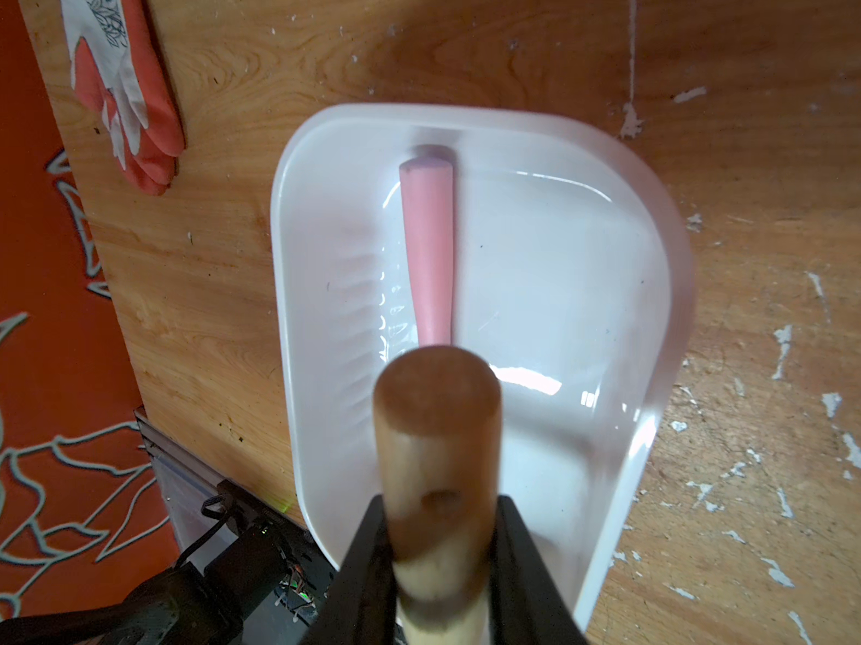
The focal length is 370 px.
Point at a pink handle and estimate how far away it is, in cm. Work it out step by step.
Position in the image: (427, 175)
Opposite edges: (407, 251), (454, 250)
Size in pixels = √((454 - 407)² + (251 - 250)²) = 47 px
True size ≈ 2.3 cm
Distance = focal length × true size / size in pixels = 370 × 2.3 / 47 = 18.1 cm
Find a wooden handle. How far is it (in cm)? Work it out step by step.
Position in the image: (442, 584)
Opposite edges: (383, 496), (497, 493)
Size in pixels = √((497 - 383)² + (496 - 493)²) = 114 px
True size ≈ 2.0 cm
Distance = focal length × true size / size in pixels = 370 × 2.0 / 114 = 6.5 cm
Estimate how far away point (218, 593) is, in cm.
34.7
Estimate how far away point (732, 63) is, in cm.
12.5
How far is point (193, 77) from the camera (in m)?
0.263
